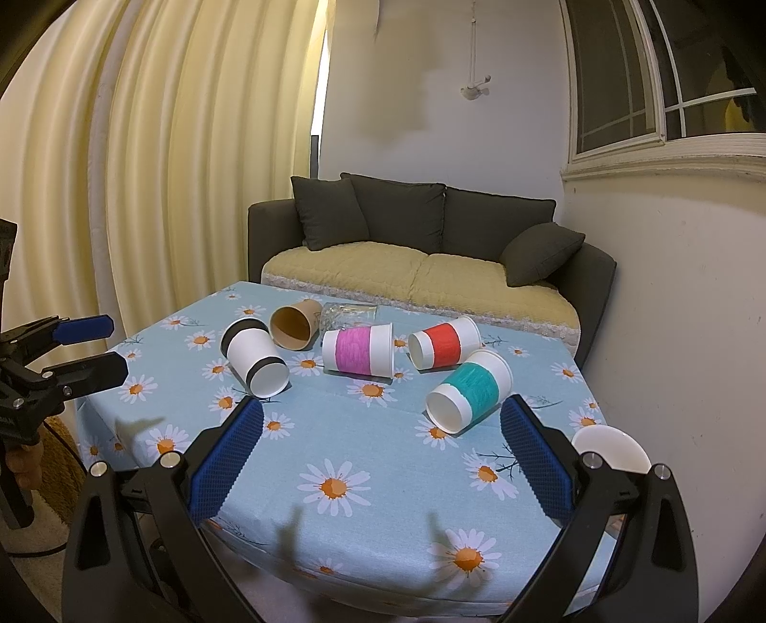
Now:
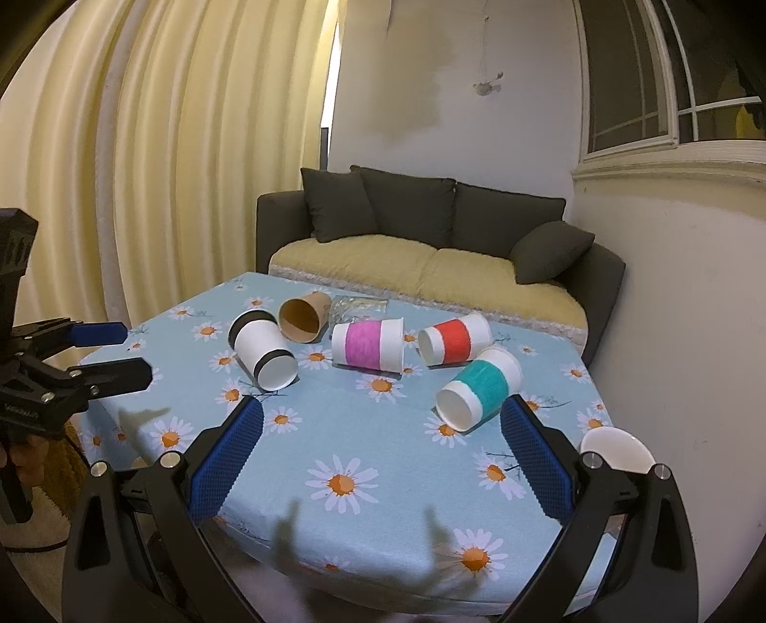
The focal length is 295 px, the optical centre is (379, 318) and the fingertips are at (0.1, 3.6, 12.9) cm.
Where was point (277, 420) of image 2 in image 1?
[270, 426]
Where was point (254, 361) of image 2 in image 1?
[246, 369]
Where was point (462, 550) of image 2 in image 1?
[454, 550]
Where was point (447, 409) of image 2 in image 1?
[437, 412]
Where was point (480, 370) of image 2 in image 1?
[469, 373]
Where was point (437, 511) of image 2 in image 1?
[438, 512]
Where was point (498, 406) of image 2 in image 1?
[488, 407]
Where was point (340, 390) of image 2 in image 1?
[331, 396]
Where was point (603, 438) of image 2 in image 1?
[597, 437]
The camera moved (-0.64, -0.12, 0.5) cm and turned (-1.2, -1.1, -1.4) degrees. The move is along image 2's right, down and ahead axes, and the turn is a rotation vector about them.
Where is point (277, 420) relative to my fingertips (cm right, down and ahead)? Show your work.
Match in image 1: (270, 426)
Lens distortion: too large to triangulate
Estimated depth ≈ 29.4 cm
Right of the camera ≈ -11.1 cm
Down from the camera ≈ 11.1 cm
From the fingertips = (right, down, depth) − fingertips = (-11.1, 11.1, 29.4) − (0.1, 3.6, 12.9) = (-11.2, 7.5, 16.5) cm
If I closed now, would that point be between the fingertips? no
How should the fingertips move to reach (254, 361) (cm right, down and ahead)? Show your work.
Match in image 1: (246, 369)
Lens distortion: small
Without the rotation = (246, 369) rotated by (1.2, 1.1, 1.4) degrees = (252, 359)
Parallax in x = 252 − 254 = -2 px, too small to triangulate
Estimated depth ≈ 31.7 cm
Right of the camera ≈ -14.5 cm
Down from the camera ≈ 5.0 cm
From the fingertips = (right, down, depth) − fingertips = (-14.5, 5.0, 31.7) − (0.1, 3.6, 12.9) = (-14.6, 1.4, 18.8) cm
If I closed now, would that point be between the fingertips? no
